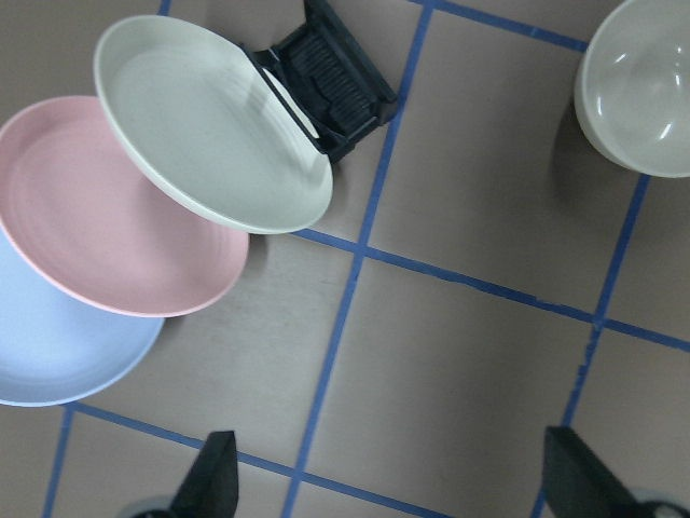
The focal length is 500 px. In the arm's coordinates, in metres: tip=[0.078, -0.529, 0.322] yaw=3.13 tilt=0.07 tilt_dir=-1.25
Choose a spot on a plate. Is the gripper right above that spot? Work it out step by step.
Plate: pixel (195, 116)
Where the gripper would land: (371, 303)
Gap right in the image ≈ -0.137 m
Gap up in the image ≈ 0.164 m
Image right, in the arm's axes = (cos(yaw), sin(yaw)) = (cos(3.13), sin(3.13)) = (-1.000, 0.012)
Image up, in the arm's axes = (-sin(yaw), cos(yaw)) = (-0.012, -1.000)
Move = gap right × image right + gap up × image up = -0.137 × (-1.000, 0.012) + 0.164 × (-0.012, -1.000) = (0.135, -0.166) m
Goal = tip + move = (0.078, -0.529) + (0.135, -0.166) = (0.213, -0.695) m
Length of the move = √(0.135² + (-0.166)²) = 0.214 m
Lined up (within 0.02 m)? 0.214 ≥ 0.02, so no
